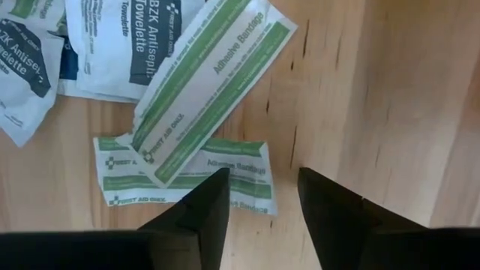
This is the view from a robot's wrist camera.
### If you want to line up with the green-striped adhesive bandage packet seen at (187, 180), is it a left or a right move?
left

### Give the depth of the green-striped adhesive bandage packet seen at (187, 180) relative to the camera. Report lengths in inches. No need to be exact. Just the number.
5

